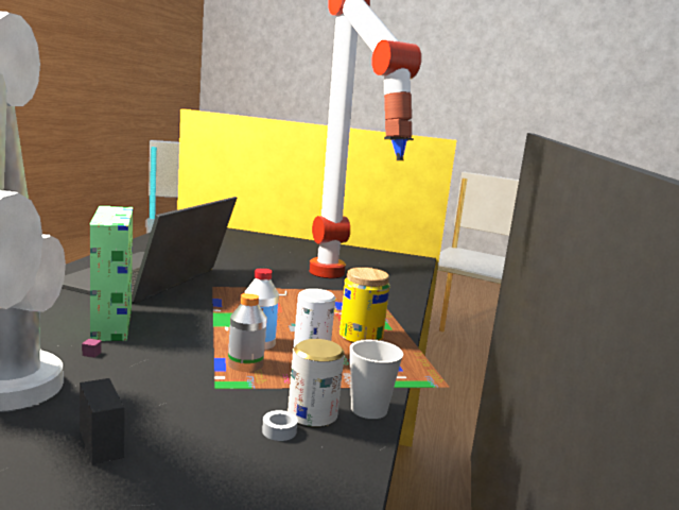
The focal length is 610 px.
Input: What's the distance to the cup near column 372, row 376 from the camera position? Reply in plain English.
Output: 88.8 cm or so.
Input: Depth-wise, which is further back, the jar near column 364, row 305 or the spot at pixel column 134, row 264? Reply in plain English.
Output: Probably the spot at pixel column 134, row 264.
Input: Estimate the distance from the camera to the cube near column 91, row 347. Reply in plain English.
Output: It's roughly 101.4 cm from the lens.
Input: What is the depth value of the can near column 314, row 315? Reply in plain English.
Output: Close to 104.9 cm.
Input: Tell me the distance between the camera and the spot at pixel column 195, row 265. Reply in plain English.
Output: Maybe 146.2 cm.
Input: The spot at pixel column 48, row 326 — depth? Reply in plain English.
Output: Estimated at 112.2 cm.
